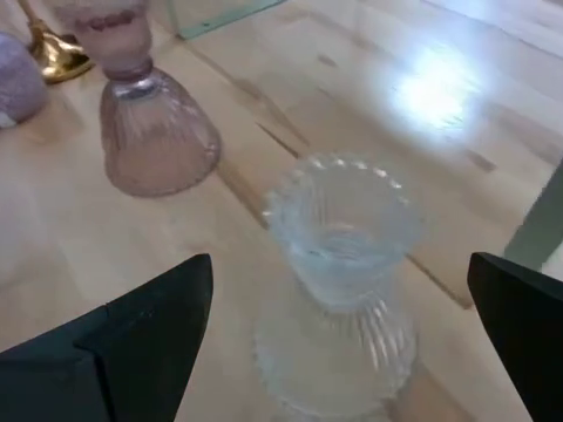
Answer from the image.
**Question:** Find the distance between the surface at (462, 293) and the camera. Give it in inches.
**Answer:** 6.4

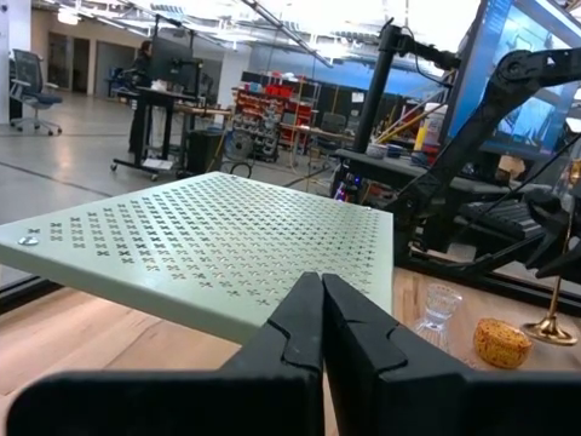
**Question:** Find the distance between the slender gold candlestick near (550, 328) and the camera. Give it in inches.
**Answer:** 23.9

